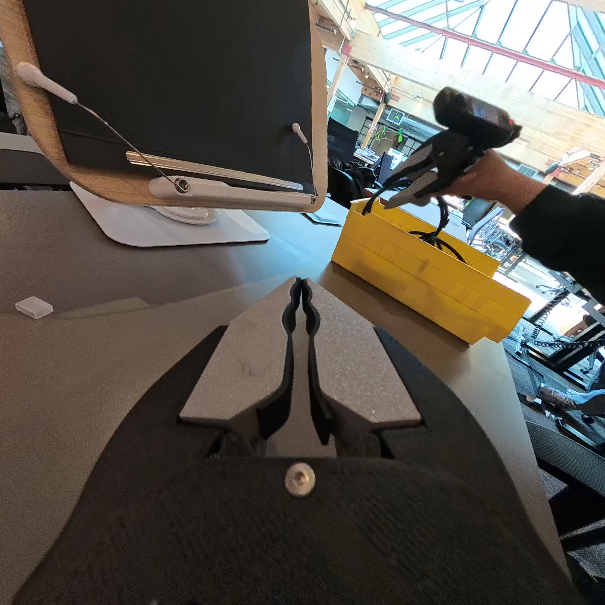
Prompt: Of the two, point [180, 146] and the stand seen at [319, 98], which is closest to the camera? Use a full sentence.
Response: Looking at point [180, 146] and the stand seen at [319, 98], the camera sits closer to point [180, 146].

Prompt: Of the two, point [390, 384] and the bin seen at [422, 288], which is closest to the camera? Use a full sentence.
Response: Looking at point [390, 384] and the bin seen at [422, 288], the camera sits closer to point [390, 384].

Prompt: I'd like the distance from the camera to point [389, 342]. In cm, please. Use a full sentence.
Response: The camera sees point [389, 342] at a depth of 8.9 centimetres.

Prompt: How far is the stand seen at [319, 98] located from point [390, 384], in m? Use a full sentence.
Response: Point [390, 384] lies at a distance from the stand seen at [319, 98] of about 0.429 metres.

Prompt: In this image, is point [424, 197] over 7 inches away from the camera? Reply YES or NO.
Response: YES

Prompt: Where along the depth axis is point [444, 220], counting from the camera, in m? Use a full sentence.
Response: The distance from the camera to point [444, 220] is 0.450 metres.

